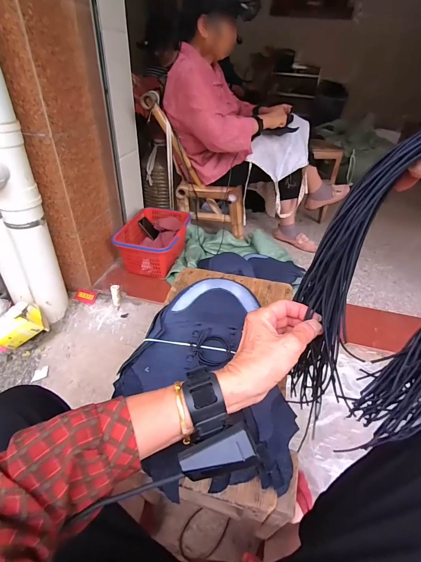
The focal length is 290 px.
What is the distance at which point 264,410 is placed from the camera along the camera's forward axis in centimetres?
37.4

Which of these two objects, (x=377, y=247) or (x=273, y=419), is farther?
(x=377, y=247)

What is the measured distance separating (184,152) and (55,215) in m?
0.557

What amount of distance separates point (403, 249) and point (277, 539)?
1411 millimetres

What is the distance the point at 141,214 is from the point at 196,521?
110.1 cm

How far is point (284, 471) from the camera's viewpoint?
13.65 inches

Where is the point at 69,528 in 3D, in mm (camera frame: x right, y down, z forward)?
(-126, 222, 258)

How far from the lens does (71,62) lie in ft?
2.750

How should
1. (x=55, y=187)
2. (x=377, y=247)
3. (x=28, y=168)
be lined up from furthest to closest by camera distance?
(x=377, y=247) → (x=55, y=187) → (x=28, y=168)

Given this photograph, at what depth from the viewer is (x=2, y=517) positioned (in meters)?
0.200

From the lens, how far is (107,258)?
46.54 inches

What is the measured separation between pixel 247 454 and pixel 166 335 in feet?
0.723

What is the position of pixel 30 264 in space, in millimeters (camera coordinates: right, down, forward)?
(-594, -55, 949)

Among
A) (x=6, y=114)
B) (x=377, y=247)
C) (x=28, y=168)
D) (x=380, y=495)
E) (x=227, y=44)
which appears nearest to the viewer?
(x=380, y=495)

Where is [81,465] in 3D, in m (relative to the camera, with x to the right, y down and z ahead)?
(-0.107, 0.153, 0.238)

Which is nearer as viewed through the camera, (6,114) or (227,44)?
(6,114)

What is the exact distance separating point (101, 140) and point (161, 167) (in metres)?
0.488

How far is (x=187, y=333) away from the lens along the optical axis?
0.435 m

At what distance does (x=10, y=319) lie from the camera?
3.157 ft

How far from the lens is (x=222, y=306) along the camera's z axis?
1.547 feet

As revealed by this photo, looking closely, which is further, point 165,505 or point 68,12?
point 68,12

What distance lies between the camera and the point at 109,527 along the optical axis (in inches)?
15.14

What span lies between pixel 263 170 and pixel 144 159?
633 mm
